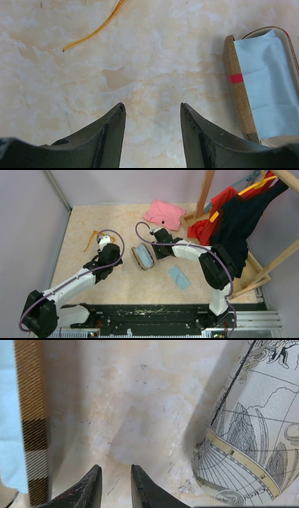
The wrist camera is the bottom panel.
Verify: TCP axis passes within 3 cm of the open brown plaid case at (x=30, y=386). Return a boolean. false
Robot, how far forward along the gripper's pointing direction is the open brown plaid case at (x=30, y=386) from your fingertips? 0.8 cm
How far does the grey map-patterned case at (x=258, y=431) sit from the gripper fingertips? 8.6 cm
